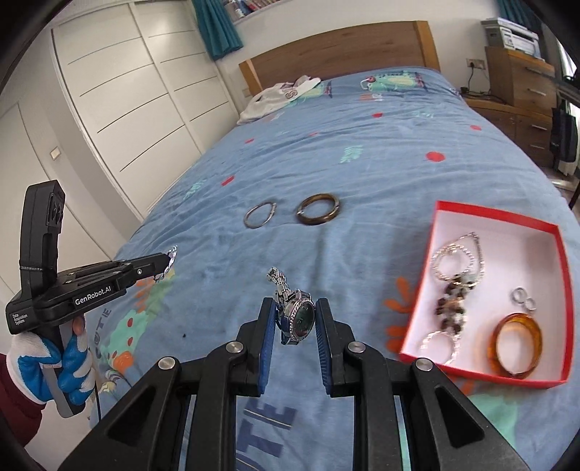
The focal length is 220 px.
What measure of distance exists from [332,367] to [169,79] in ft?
6.20

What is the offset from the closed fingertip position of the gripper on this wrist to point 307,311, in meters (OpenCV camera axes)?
(0.005, -0.003, -0.016)

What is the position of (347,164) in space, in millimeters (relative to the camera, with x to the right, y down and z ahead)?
(116, -183, 460)

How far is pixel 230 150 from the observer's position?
87.6 centimetres

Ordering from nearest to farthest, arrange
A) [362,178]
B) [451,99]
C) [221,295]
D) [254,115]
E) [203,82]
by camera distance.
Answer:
[221,295] → [362,178] → [451,99] → [254,115] → [203,82]

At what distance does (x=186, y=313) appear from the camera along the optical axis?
32.7cm

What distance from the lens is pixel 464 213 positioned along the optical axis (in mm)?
233

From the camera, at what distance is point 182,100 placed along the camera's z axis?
1.26m

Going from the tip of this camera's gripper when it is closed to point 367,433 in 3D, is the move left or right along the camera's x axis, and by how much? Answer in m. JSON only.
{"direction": "right", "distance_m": 0.017}

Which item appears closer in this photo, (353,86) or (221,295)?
(221,295)

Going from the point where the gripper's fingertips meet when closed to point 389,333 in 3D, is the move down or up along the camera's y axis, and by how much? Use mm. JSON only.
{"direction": "down", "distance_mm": 53}

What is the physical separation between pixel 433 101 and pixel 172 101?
1.62 m

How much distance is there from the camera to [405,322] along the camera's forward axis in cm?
20.5

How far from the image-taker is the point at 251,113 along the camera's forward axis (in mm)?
1304

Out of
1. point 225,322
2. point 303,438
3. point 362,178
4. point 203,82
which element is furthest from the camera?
point 203,82

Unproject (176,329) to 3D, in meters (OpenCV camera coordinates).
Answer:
(-0.194, 0.134, 0.312)

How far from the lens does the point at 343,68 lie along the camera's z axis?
1.24 m

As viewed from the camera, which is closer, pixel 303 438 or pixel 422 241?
pixel 303 438

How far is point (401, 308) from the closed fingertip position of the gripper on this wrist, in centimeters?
14.6

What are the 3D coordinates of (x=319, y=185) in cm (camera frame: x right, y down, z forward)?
(4.7, -12.1, 42.7)

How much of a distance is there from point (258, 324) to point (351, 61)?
1816 mm

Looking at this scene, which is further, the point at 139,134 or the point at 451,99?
the point at 139,134

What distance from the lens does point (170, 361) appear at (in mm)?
65

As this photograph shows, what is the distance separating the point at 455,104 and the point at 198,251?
1.10 m

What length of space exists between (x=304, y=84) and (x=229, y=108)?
3.097 ft

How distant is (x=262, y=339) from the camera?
83 mm

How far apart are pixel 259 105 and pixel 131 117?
872 mm
